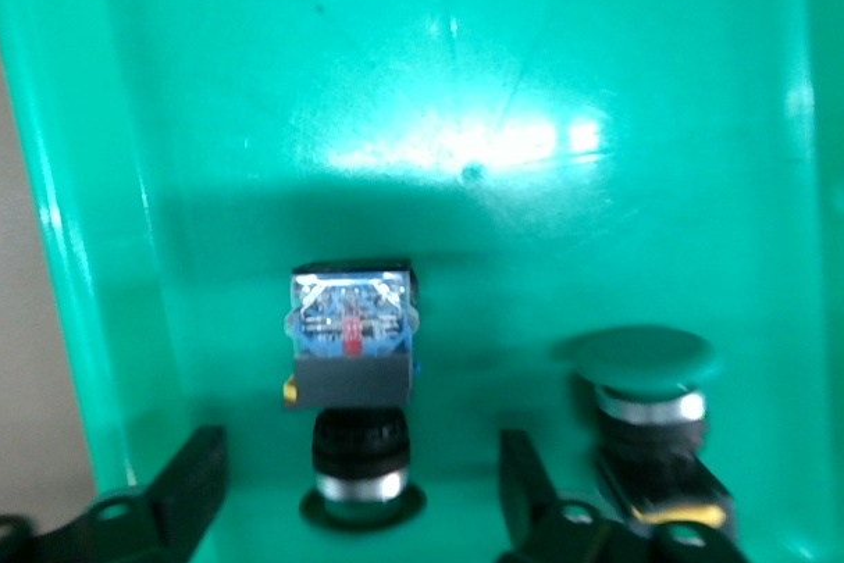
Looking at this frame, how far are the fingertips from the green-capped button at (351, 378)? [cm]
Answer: 2.8 cm
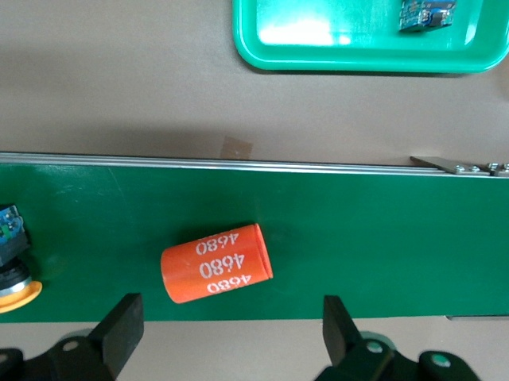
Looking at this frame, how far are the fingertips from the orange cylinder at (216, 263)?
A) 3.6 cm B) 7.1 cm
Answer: B) 7.1 cm
